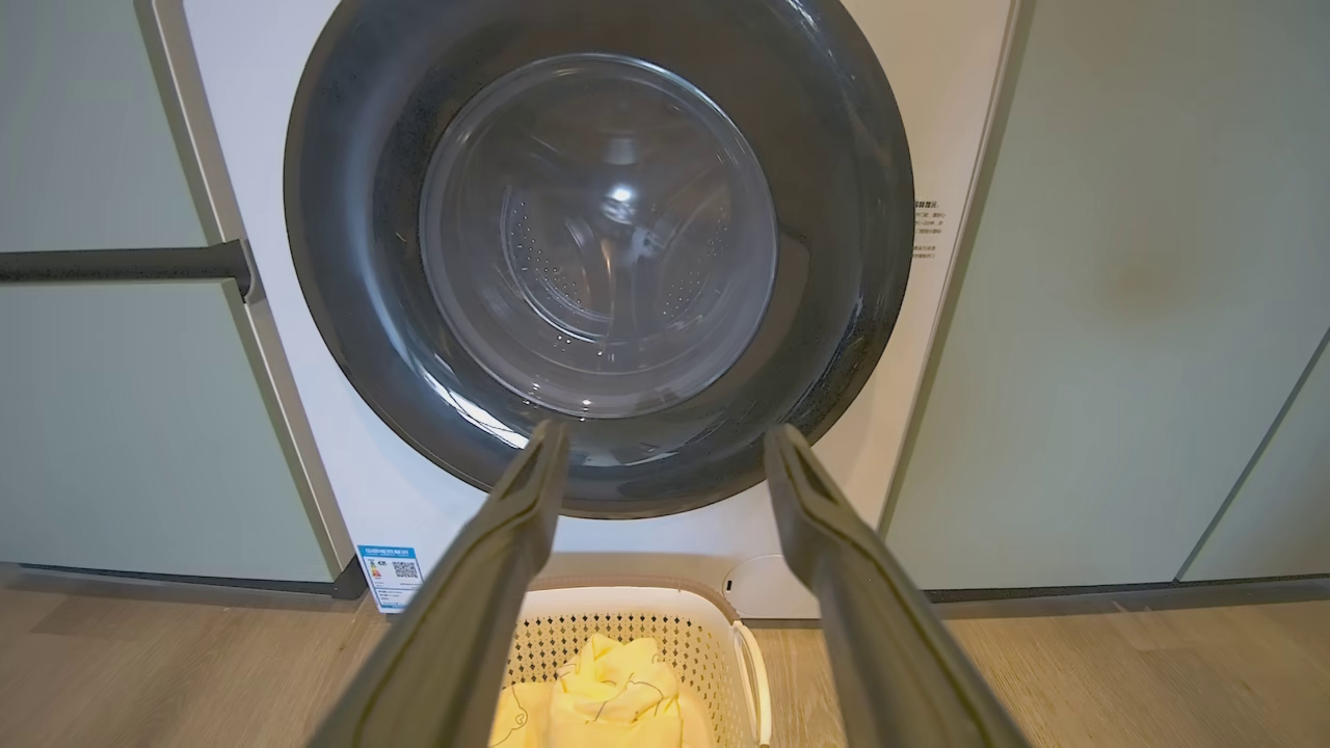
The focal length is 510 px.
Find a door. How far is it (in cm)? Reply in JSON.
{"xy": [597, 249], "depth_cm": 43.7}
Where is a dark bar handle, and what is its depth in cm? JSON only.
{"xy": [124, 263], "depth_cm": 42.2}
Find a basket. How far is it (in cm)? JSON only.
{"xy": [634, 609], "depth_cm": 54.5}
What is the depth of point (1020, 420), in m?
0.499
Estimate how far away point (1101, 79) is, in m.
0.359
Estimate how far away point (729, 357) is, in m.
0.457
